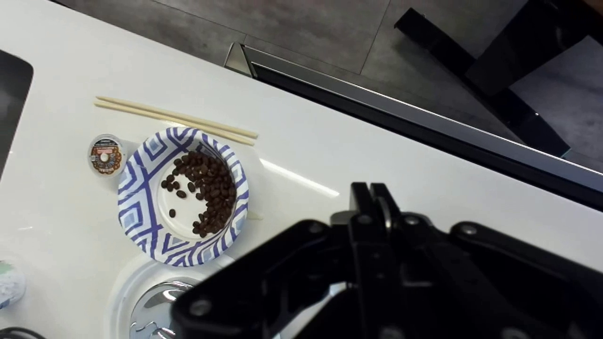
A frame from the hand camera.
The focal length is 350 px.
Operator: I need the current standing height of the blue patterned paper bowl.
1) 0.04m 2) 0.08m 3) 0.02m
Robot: 1
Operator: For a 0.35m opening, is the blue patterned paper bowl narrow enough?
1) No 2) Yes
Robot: 2
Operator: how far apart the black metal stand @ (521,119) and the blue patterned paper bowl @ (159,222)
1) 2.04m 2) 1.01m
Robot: 2
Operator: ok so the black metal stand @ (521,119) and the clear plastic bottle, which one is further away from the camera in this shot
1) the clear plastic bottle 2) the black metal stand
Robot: 2
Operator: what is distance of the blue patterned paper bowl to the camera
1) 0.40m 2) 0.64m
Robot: 1
